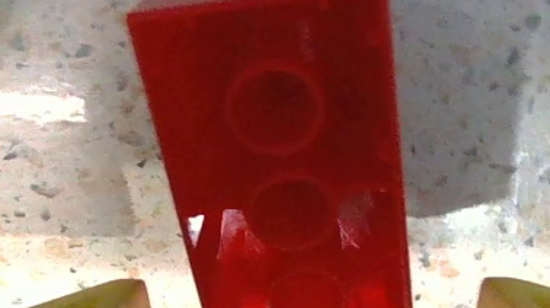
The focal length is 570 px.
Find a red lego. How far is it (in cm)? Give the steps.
Location: (274, 179)
Opposite edges: (170, 192), (400, 161)
Size in the image = √((400 - 170)² + (192 - 161)²) = 232 px
Physical size ≈ 3.3 cm
Depth = focal length · physical size / size in the image = 570 · 3.3 / 232 = 8.1 cm
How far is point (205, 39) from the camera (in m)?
0.074
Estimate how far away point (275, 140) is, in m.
0.078
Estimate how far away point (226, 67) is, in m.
0.075
